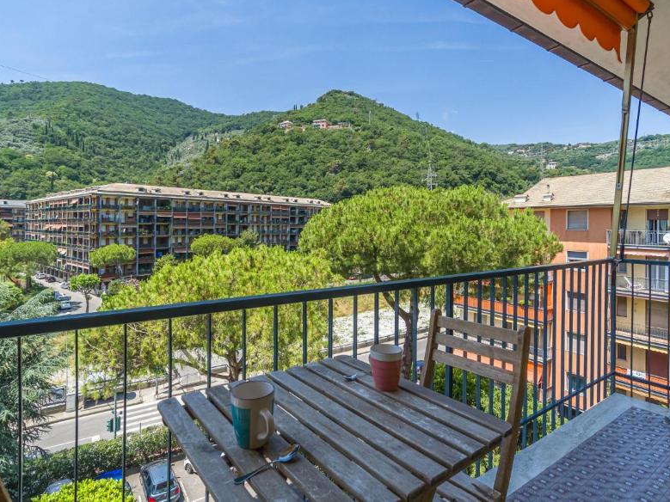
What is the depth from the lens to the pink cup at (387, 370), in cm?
123.5
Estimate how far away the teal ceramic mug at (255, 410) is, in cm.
90.2
